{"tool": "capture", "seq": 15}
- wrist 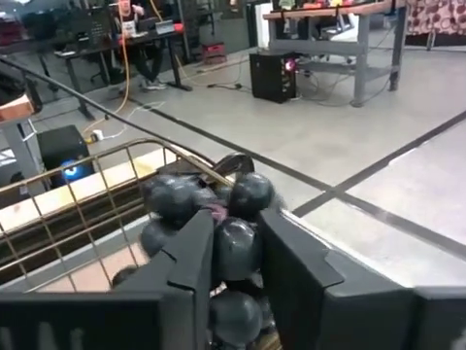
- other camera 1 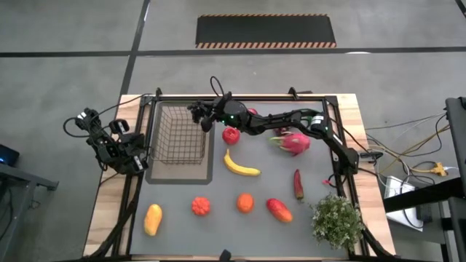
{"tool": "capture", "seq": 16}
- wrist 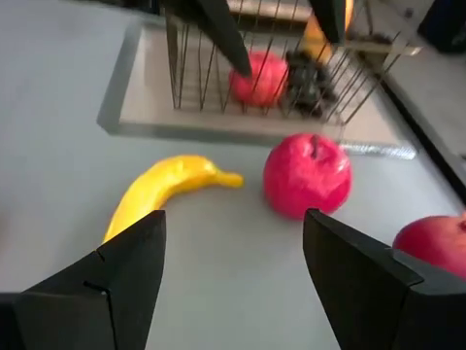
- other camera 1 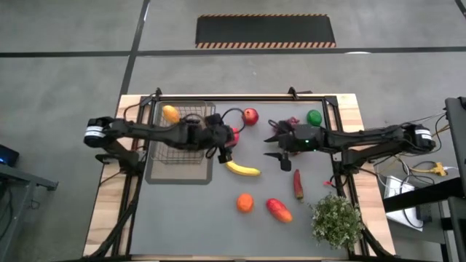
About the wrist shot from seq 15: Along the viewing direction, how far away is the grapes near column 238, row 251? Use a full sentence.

The grapes near column 238, row 251 sit 0.09 meters from the camera.

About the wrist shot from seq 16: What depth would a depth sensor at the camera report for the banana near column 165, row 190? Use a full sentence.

The picture puts the banana near column 165, row 190 at a depth of 0.27 meters.

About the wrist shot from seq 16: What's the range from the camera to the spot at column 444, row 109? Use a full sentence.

The picture puts the spot at column 444, row 109 at a depth of 2.25 meters.

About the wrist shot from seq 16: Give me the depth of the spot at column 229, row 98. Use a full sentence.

The distance between the lens and the spot at column 229, row 98 is 0.43 meters.

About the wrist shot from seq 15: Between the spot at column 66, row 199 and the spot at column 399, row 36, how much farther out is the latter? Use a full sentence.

Subtracting the depth of the spot at column 66, row 199 from that of the spot at column 399, row 36 gives 2.47 meters.

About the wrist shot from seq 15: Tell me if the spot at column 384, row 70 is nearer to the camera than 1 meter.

no

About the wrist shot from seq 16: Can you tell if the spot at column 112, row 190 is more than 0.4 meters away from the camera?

no

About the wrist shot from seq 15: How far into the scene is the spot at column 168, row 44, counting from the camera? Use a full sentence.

Relative to the camera, the spot at column 168, row 44 sits at a depth of 3.90 meters.

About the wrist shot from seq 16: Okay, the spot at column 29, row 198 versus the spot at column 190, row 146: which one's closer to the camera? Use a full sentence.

Of the spot at column 29, row 198 and the spot at column 190, row 146, the one in front from the camera's view is the spot at column 29, row 198.

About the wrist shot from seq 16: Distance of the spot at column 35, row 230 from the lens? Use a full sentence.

The estimated depth of the spot at column 35, row 230 from the camera is 0.26 meters.

